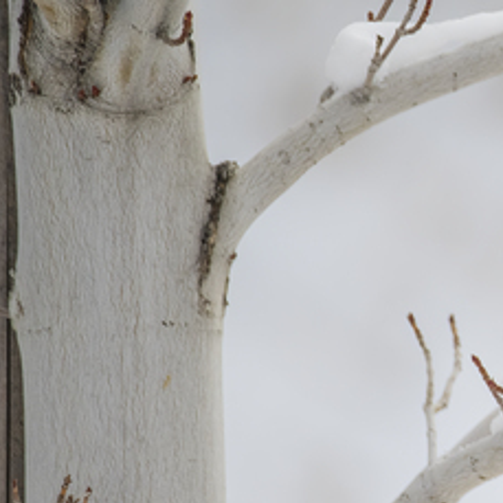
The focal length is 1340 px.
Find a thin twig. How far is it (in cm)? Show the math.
Pixel: (429, 394)
Endpoints: (411, 315), (433, 460)
Apparent span = sqrt((433 - 411)**2 + (460 - 315)**2) = 147 px
Real span ~ 7.3 cm
Depth = focal length * real span / apparent span = 1340 * 7.3 / 147 = 66.5 cm
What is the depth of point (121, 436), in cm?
62.7
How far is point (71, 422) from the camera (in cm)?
62.7
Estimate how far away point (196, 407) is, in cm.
64.2
